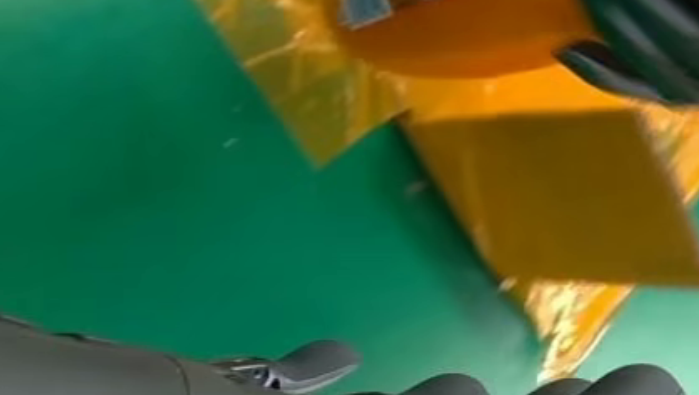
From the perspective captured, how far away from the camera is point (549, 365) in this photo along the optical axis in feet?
1.468

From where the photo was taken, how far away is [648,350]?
1.697ft

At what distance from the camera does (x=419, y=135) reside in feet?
1.245

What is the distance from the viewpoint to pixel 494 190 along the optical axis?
0.371 metres
